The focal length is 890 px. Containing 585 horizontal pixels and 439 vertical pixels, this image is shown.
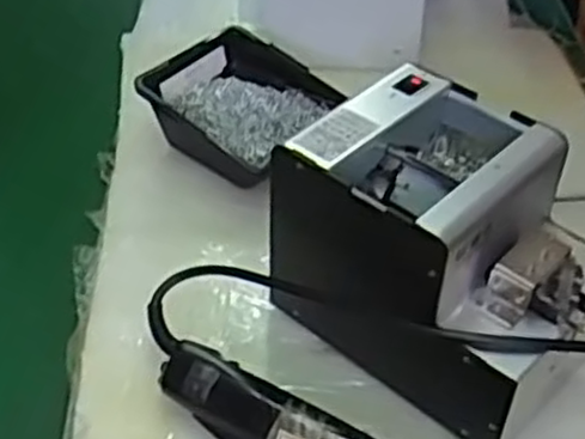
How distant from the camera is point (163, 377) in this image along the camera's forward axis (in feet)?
1.76

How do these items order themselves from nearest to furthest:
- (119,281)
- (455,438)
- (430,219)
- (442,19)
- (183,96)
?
(430,219) < (455,438) < (119,281) < (183,96) < (442,19)

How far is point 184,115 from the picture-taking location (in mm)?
705

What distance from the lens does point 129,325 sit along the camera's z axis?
23.23 inches

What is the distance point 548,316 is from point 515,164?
0.288ft

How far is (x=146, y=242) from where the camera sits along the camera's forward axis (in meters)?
0.66

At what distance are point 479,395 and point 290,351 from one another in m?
0.14

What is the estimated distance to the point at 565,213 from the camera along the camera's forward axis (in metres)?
0.66

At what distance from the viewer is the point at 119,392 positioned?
55.6cm

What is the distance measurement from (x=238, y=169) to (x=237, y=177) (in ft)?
0.04

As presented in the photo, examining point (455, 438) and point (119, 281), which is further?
point (119, 281)

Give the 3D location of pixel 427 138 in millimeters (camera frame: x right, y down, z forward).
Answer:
(87, -53, 577)

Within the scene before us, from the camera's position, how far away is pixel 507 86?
79.2cm

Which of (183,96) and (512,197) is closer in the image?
(512,197)

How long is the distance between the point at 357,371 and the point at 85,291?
20.1cm

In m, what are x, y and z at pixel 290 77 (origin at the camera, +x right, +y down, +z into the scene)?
(-0.002, -0.117, 0.733)

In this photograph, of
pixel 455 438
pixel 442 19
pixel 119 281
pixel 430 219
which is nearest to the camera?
pixel 430 219

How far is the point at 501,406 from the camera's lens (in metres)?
0.49

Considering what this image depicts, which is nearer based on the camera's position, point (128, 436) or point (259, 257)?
point (128, 436)

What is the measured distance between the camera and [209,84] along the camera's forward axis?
72.8 centimetres

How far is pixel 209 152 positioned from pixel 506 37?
0.34 meters

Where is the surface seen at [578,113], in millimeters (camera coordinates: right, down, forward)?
(253, -94, 790)

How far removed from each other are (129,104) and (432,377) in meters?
0.37
